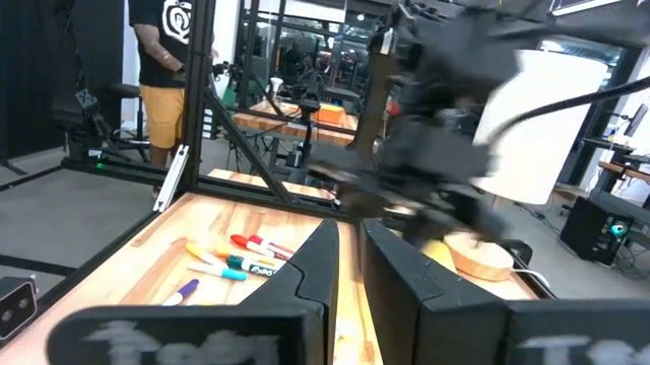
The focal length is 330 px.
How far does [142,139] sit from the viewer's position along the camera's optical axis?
345.1 cm

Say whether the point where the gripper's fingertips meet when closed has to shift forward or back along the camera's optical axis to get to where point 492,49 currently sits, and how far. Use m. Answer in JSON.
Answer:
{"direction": "forward", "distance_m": 0.138}

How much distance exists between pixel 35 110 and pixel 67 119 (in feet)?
9.121

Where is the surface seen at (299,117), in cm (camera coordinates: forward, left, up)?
(203.2, 14.7, 39.2)

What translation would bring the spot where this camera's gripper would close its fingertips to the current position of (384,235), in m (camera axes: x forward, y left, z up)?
(-0.018, -0.006, 0.004)

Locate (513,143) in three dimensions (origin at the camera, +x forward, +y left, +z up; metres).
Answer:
(0.578, -0.333, 0.066)

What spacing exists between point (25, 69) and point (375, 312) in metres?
3.525

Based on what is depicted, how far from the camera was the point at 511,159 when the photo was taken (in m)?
0.583

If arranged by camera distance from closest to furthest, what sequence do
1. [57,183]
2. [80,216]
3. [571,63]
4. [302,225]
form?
[571,63], [302,225], [80,216], [57,183]

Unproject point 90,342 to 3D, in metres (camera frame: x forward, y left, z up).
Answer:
(0.036, 0.025, -0.018)

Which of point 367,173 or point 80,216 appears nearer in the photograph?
point 367,173

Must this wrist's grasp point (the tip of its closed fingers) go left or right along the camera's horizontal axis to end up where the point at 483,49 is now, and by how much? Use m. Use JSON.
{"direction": "right", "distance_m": 0.110}

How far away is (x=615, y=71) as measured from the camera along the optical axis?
4452mm

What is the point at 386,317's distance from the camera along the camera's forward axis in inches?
3.21

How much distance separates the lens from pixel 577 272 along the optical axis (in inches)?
104.89

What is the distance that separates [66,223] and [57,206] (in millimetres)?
273

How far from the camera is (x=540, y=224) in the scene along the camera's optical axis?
358.5 centimetres

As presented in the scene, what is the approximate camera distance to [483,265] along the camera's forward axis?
2.075ft

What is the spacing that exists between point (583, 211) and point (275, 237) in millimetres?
3547

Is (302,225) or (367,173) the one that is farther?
(302,225)

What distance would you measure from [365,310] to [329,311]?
0.462 m

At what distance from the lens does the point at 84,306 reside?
0.395 metres

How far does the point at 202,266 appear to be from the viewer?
1.681 ft

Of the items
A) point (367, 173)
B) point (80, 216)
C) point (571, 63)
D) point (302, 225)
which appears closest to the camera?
point (367, 173)

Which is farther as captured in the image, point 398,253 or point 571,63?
point 571,63

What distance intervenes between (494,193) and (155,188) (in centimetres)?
72.2

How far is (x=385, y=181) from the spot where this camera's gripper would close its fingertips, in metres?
0.176
